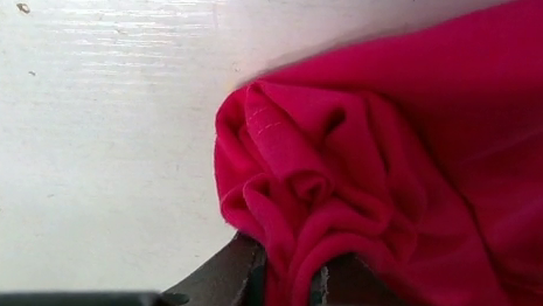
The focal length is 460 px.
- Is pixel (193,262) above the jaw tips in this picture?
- no
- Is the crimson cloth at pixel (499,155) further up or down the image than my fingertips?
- up
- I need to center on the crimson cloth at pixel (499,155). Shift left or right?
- right
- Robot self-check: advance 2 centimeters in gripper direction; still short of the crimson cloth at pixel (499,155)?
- no
